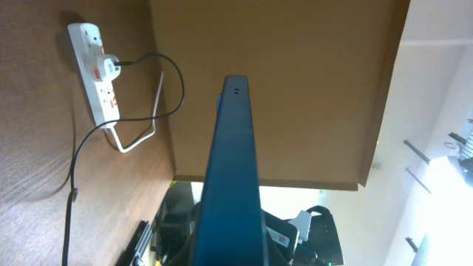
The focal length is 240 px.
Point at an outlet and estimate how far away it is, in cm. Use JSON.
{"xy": [84, 33], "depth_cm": 43.7}
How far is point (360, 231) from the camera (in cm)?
286.9
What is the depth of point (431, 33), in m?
1.945
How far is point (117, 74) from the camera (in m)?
0.484
